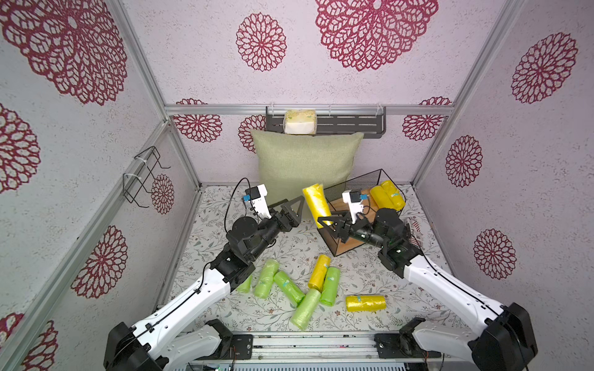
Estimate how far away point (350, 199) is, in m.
0.63
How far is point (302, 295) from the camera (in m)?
0.83
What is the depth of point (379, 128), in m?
0.95
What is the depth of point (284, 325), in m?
0.80
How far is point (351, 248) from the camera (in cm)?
98.9
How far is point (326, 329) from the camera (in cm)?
79.5
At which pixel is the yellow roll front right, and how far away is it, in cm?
(357, 303), 80.9 cm
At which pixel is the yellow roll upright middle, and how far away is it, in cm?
(321, 263), 90.9 cm
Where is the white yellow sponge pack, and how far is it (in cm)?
(296, 122), 92.1 cm
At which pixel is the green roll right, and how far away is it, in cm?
(331, 280), 86.3 cm
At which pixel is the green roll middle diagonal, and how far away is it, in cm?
(286, 284), 84.4 cm
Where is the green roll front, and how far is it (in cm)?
(303, 313), 79.5 cm
